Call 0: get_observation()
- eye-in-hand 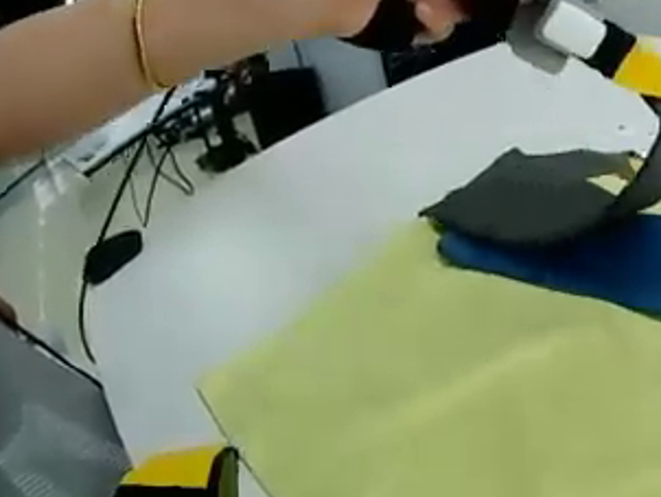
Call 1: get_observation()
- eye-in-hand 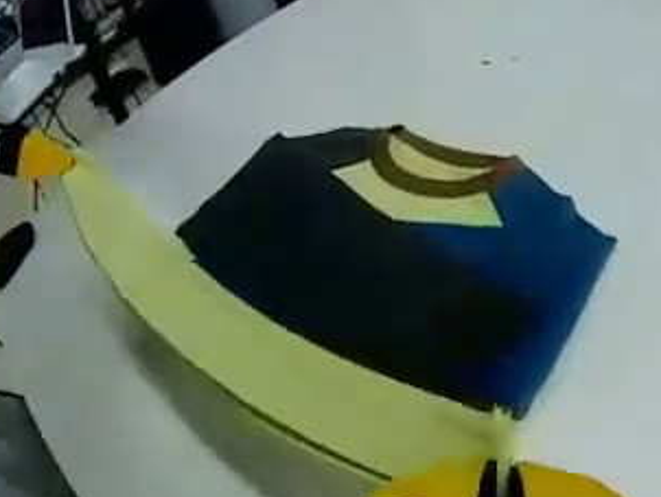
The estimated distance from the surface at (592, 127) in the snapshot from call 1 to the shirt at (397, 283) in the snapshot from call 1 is 245 mm.
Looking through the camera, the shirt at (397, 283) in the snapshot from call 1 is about 316 mm away.
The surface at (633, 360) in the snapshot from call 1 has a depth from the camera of 231 mm.
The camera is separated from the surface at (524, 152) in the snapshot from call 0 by 470 mm.
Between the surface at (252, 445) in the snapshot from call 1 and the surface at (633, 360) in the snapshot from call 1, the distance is 248 mm.
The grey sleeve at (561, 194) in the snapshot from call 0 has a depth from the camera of 371 mm.
